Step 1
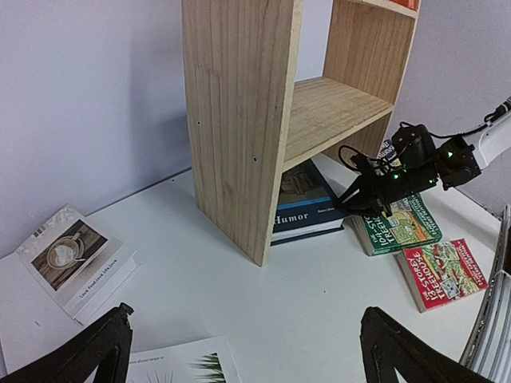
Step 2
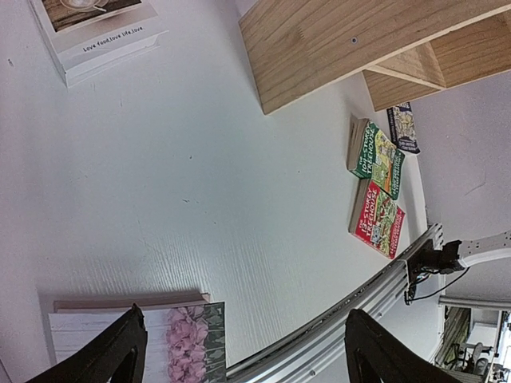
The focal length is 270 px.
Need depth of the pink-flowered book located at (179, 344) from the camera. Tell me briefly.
Roughly 11.5 inches.
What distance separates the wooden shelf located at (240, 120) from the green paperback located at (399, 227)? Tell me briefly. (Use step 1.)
Estimated: 15.9 inches.
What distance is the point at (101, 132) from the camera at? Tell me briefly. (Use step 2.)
Its depth is about 12.4 inches.
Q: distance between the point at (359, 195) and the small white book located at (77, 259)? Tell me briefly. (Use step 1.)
Estimated: 20.6 inches.
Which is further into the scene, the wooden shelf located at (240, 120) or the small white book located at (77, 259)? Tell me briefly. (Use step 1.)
I think the small white book.
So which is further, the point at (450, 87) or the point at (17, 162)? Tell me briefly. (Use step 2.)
The point at (450, 87) is the farther one.
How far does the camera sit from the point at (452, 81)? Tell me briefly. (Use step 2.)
It's roughly 18.4 inches from the lens.
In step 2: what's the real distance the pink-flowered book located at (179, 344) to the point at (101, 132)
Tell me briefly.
Best guess: 11.4 inches.
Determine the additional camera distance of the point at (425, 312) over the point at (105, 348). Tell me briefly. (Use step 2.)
by 26.6 inches
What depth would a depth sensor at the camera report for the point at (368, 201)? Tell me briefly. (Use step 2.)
About 22.1 inches.
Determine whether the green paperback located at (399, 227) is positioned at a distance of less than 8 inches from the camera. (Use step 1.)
nope
